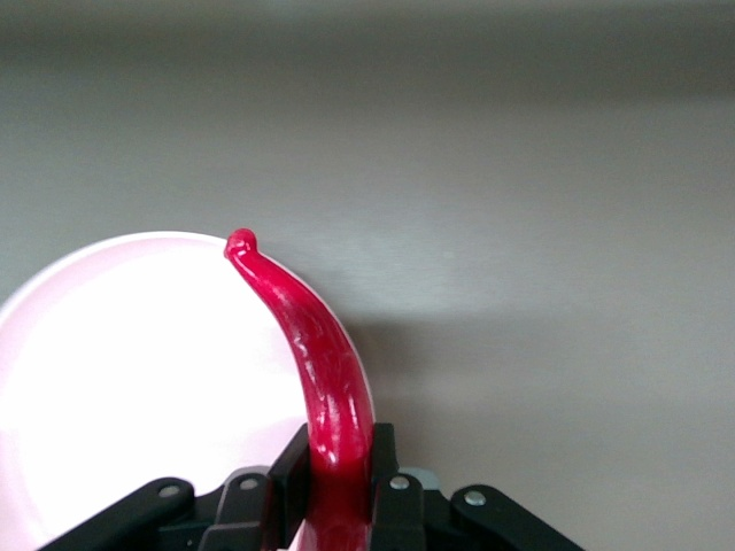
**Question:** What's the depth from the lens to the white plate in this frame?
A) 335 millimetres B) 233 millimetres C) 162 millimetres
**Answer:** B

